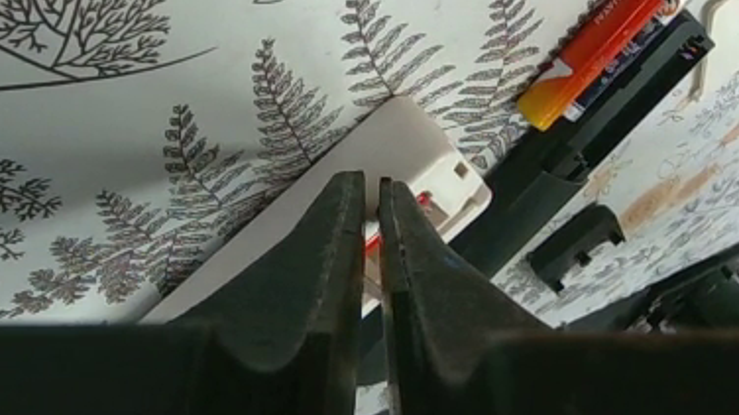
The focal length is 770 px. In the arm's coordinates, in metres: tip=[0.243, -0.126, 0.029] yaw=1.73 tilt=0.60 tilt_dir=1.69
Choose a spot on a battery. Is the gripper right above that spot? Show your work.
Battery: at (625, 10)
Going straight down, the gripper lands at: (361, 182)
Offset right in the picture ≈ 0.078 m
Offset up in the picture ≈ 0.001 m
Picture right, in the arm's axes = (cos(yaw), sin(yaw)) = (cos(1.73), sin(1.73)) = (-0.159, 0.987)
Picture up, in the arm's axes = (-sin(yaw), cos(yaw)) = (-0.987, -0.159)
Move = offset right × picture right + offset up × picture up = 0.078 × (-0.159, 0.987) + 0.001 × (-0.987, -0.159) = (-0.013, 0.077) m
Goal = tip + move = (0.243, -0.126) + (-0.013, 0.077) = (0.230, -0.049) m
Length of the move = √((-0.013)² + 0.077²) = 0.078 m
Lined up (within 0.02 m)? 0.078 ≥ 0.02, so no
